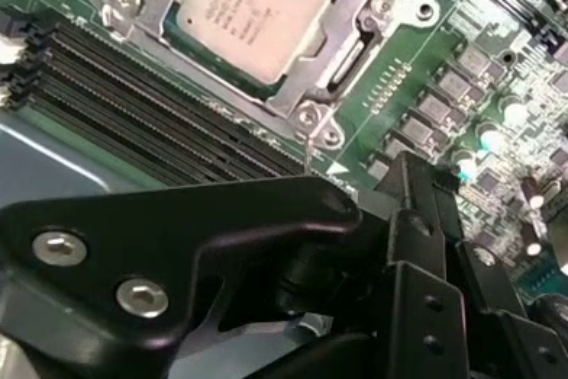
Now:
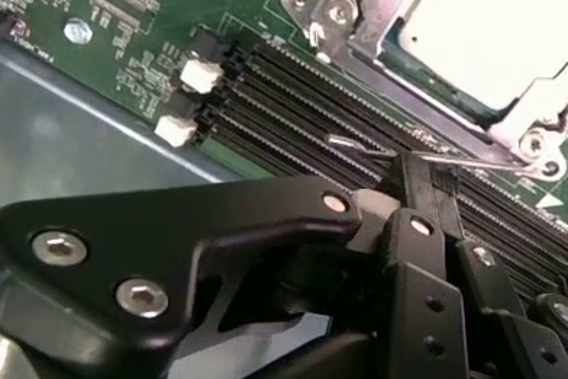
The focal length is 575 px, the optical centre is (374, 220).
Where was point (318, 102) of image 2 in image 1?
[121, 76]
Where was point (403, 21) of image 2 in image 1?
[179, 5]
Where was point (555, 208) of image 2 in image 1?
[343, 174]
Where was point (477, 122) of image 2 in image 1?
[256, 96]
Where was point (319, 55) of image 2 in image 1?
[114, 34]
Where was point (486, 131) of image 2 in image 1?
[264, 103]
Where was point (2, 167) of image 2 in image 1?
out of view
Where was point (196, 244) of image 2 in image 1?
on the gripper
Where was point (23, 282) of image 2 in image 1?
on the gripper
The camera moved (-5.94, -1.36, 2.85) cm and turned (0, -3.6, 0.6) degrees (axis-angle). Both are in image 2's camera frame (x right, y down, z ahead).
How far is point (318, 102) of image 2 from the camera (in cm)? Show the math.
Same point in image 1: (121, 76)
Lens distortion: small
Without the rotation = (121, 76) rotated by (0, 3.6, -0.6) degrees = (162, 82)
Shift in x = 162 − 318 = -156 px
Pixels from centre = 162 − 374 = -212 px
Depth = (focal length × move right − pixels from centre × move ahead) / shift = (575 × (-5.94) − (-212) × 2.85) / (-156) = (-3415.5 − (-604.2)) / (-156) = -2811.3 / (-156) = 18.0 cm
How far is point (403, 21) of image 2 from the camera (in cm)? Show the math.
Same point in image 1: (179, 5)
Lens distortion: small
Without the rotation = (179, 5) rotated by (0, 3.6, -0.6) degrees = (216, 11)
Shift in x = 216 − 403 = -187 px
Pixels from centre = 216 − 374 = -158 px
Depth = (focal length × move right − pixels from centre × move ahead) / shift = (575 × (-5.94) − (-158) × 2.85) / (-187) = (-3415.5 − (-450.3)) / (-187) = -2965.2 / (-187) = 15.9 cm
